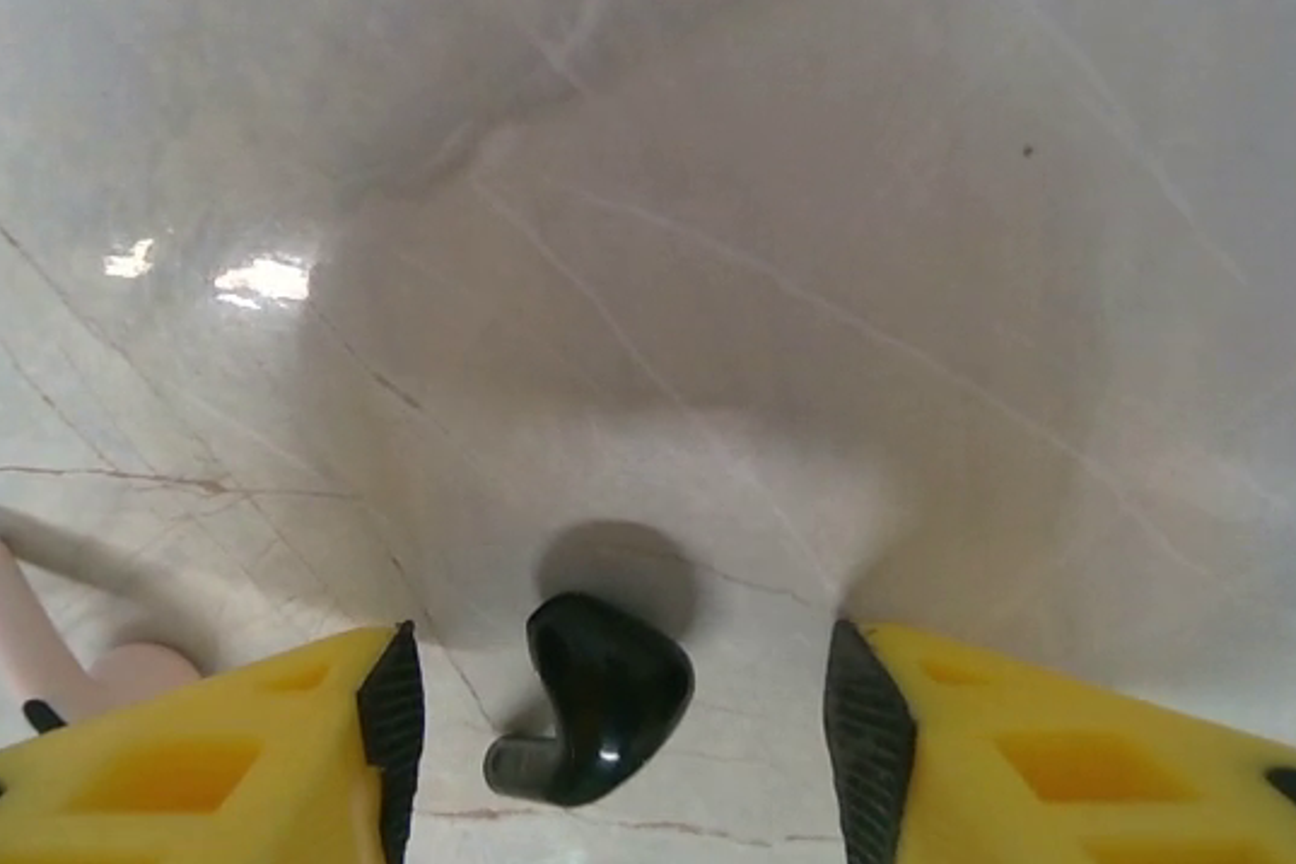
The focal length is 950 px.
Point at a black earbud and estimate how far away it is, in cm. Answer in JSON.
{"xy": [594, 701], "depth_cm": 8.8}
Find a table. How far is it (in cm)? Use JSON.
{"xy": [691, 97], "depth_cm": 6.7}
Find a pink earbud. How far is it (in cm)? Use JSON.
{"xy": [30, 640], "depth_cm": 9.5}
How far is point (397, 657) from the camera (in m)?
0.085
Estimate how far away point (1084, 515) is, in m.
0.081
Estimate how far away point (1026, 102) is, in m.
0.065
